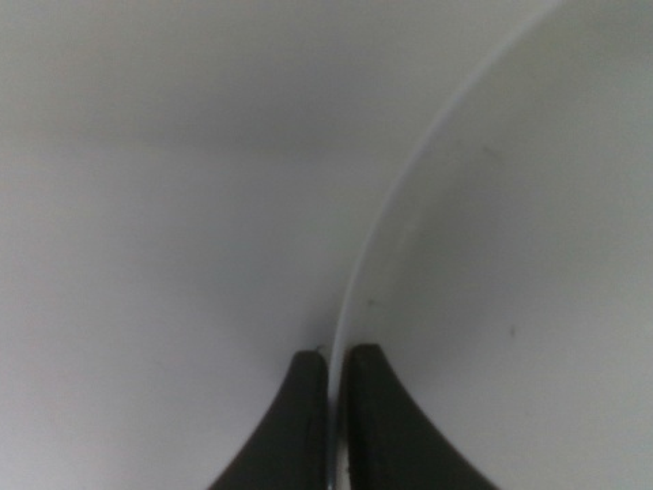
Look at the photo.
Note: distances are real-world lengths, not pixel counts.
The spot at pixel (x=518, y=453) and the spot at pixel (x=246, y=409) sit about 59 millimetres from each other.
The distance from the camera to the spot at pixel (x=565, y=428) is 132 millimetres.
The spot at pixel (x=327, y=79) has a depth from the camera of 111 millimetres.
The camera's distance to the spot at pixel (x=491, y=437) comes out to 131 millimetres.
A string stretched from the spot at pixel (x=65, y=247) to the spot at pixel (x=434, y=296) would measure 71 millimetres.
